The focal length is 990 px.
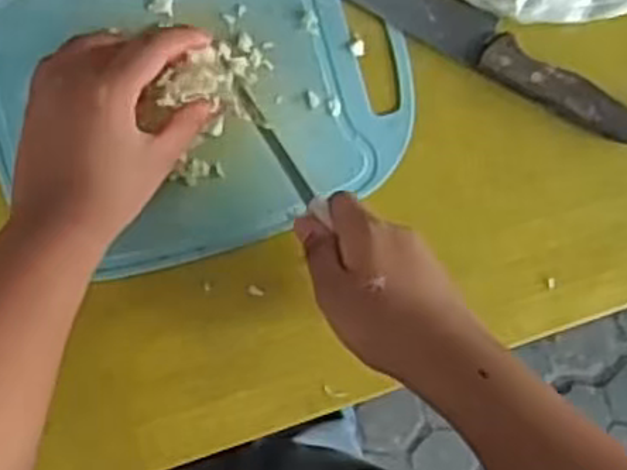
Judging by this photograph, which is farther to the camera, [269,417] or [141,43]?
[269,417]

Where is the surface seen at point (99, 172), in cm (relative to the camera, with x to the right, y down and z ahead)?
(-10.9, -3.2, 49.6)

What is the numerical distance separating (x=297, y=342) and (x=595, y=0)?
266mm

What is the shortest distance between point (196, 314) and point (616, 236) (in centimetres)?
26.0

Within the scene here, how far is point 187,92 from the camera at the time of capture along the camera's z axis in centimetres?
54.7

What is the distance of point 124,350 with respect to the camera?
22.33 inches

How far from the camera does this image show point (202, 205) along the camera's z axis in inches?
22.58

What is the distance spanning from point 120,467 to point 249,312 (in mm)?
117

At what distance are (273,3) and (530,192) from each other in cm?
19.1

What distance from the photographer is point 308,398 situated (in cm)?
58.3

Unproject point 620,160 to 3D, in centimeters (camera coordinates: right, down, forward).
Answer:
(18.6, -4.5, 61.5)

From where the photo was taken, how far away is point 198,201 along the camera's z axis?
574 mm

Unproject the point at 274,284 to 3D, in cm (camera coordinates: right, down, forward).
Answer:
(-2.3, 2.9, 57.9)

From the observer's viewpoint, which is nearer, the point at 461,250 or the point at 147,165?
the point at 147,165

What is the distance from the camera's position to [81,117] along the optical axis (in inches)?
19.38

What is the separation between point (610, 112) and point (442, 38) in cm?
10.9

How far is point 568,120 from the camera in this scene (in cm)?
60.8

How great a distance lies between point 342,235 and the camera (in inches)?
20.68

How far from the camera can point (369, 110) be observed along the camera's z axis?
0.595 m

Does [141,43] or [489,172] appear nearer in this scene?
[141,43]

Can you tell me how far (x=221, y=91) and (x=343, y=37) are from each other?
8.9cm
